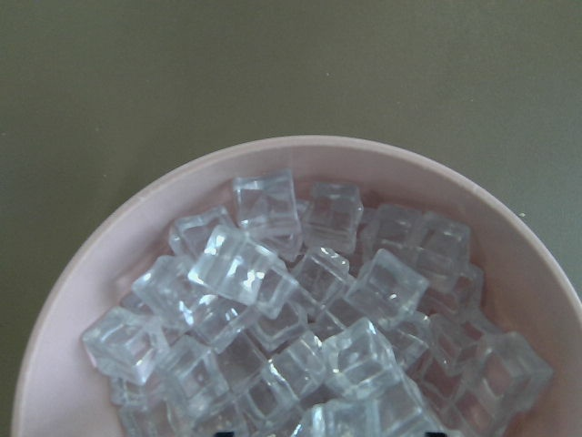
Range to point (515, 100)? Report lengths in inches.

9.6 in

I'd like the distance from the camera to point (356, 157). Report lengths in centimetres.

15.3 cm

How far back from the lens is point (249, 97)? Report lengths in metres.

0.246 m

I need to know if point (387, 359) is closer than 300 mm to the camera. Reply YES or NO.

YES

